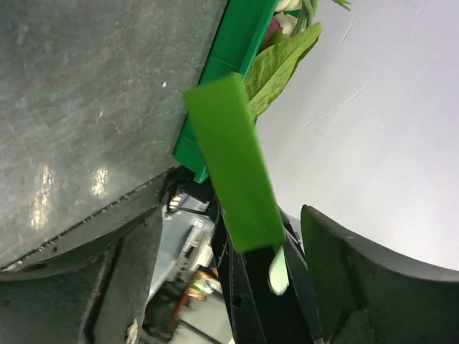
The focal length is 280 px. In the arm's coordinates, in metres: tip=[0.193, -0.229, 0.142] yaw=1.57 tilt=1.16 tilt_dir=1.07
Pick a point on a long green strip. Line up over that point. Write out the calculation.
Long green strip: pixel (219, 110)
Spot straight below the gripper: (21, 106)
Offset right in the image ≈ 0.035 m
Offset up in the image ≈ 0.034 m
Image right, in the arm's axes = (cos(yaw), sin(yaw)) = (cos(1.57), sin(1.57)) = (0.001, 1.000)
Image up, in the arm's axes = (-sin(yaw), cos(yaw)) = (-1.000, 0.001)
Move = offset right × image right + offset up × image up = 0.035 × (0.001, 1.000) + 0.034 × (-1.000, 0.001) = (-0.034, 0.035) m
New position = tip + move = (0.193, -0.229) + (-0.034, 0.035) = (0.159, -0.194) m
Length of the move = √((-0.034)² + 0.035²) = 0.049 m
Lined up already (within 0.02 m)? 0.049 ≥ 0.02, so no
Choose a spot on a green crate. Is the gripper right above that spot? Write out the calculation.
Green crate: pixel (246, 21)
Spot straight below the gripper: (21, 106)
Offset right in the image ≈ 0.238 m
Offset up in the image ≈ -0.146 m (as if seen from straight overhead; perspective puts the point's pixel above the landing spot)
Image right, in the arm's axes = (cos(yaw), sin(yaw)) = (cos(1.57), sin(1.57)) = (0.001, 1.000)
Image up, in the arm's axes = (-sin(yaw), cos(yaw)) = (-1.000, 0.001)
Move = offset right × image right + offset up × image up = 0.238 × (0.001, 1.000) + (-0.146) × (-1.000, 0.001) = (0.146, 0.238) m
New position = tip + move = (0.193, -0.229) + (0.146, 0.238) = (0.339, 0.009) m
Length of the move = √(0.146² + 0.238²) = 0.279 m
Lined up (within 0.02 m)? 0.279 ≥ 0.02, so no
